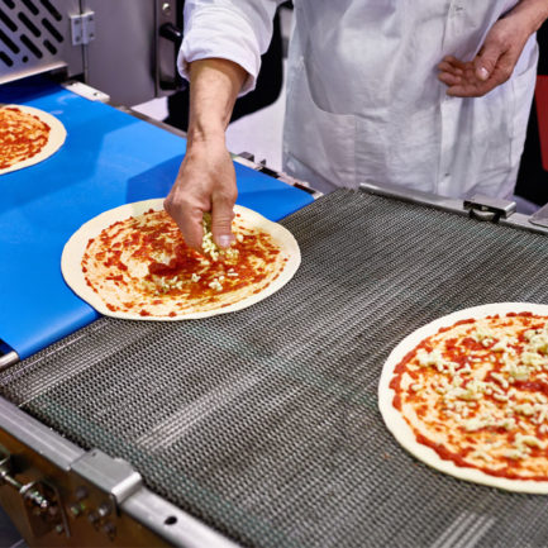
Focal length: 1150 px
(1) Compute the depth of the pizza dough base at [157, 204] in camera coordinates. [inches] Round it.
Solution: 59 in
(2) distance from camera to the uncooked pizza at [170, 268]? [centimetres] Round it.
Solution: 140 cm
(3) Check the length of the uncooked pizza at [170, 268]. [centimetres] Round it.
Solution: 29 cm
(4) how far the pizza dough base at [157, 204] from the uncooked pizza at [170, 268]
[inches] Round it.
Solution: 6 in
